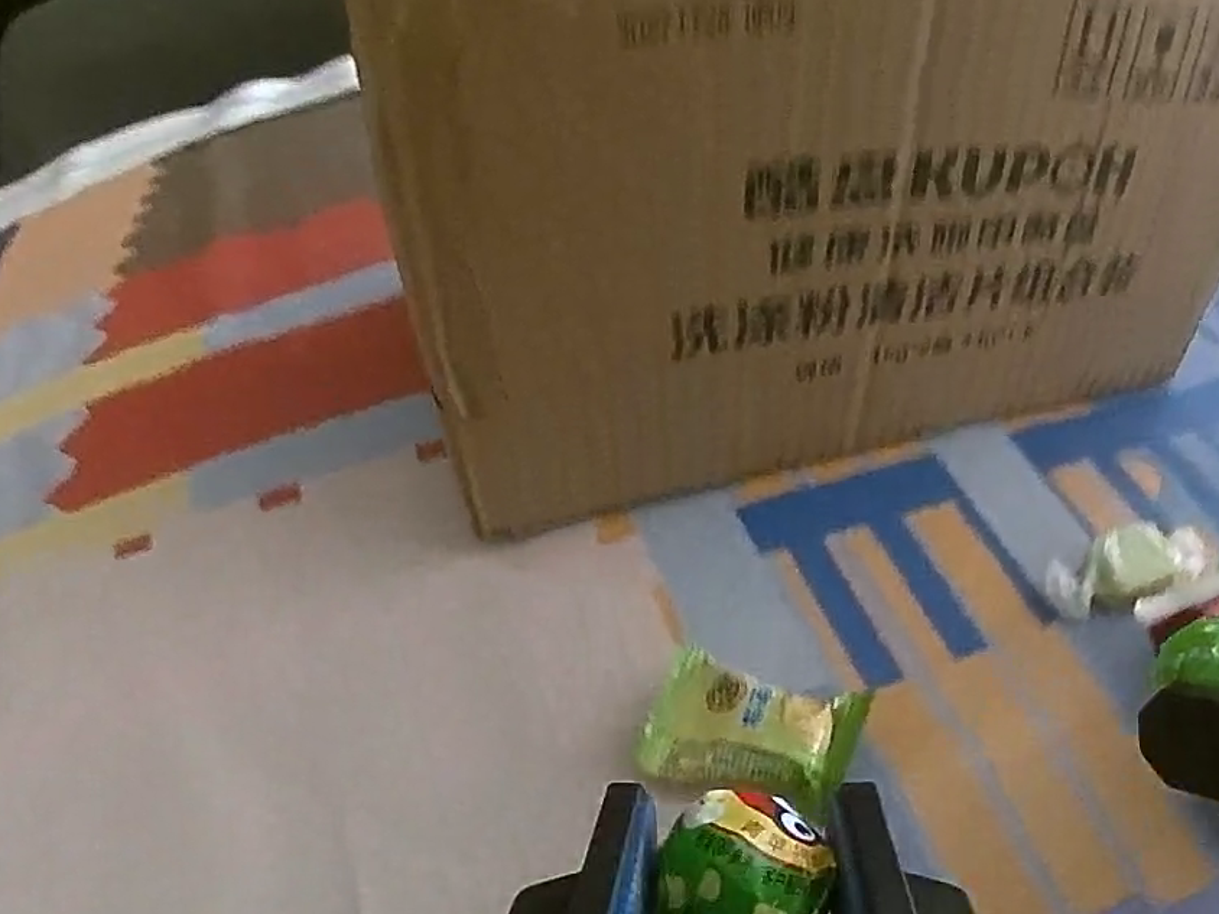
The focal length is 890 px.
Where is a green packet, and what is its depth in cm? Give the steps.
Position in the image: (721, 727)
Opposite edges: (652, 706), (850, 757)
Apparent size = √((850 - 652)² + (757 - 706)²) = 204 px
Physical size ≈ 4.2 cm
Depth = focal length × physical size / apparent size = 890 × 4.2 / 204 = 18.3 cm
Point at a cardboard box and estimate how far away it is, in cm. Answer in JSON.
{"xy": [769, 153], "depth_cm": 15.8}
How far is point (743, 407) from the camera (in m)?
0.213
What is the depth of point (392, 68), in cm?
11.9
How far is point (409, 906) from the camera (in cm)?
16.4
